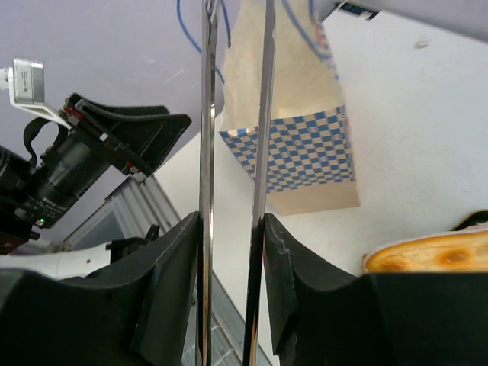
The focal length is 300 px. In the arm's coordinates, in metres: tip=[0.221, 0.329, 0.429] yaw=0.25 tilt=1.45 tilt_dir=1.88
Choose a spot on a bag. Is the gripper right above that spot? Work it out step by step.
Bag: pixel (310, 165)
Where the gripper would land: (231, 220)
Offset right in the picture ≈ 0.008 m
Offset up in the picture ≈ 0.186 m
Picture right, in the arm's axes = (cos(yaw), sin(yaw)) = (cos(0.25), sin(0.25)) = (0.969, 0.247)
Picture up, in the arm's axes = (-sin(yaw), cos(yaw)) = (-0.247, 0.969)
Move = offset right × picture right + offset up × picture up = 0.008 × (0.969, 0.247) + 0.186 × (-0.247, 0.969) = (-0.038, 0.182) m
New position = tip + move = (0.221, 0.329) + (-0.038, 0.182) = (0.183, 0.511) m
Length of the move = √((-0.038)² + 0.182²) = 0.186 m
Lined up (within 0.02 m)? 0.186 ≥ 0.02, so no
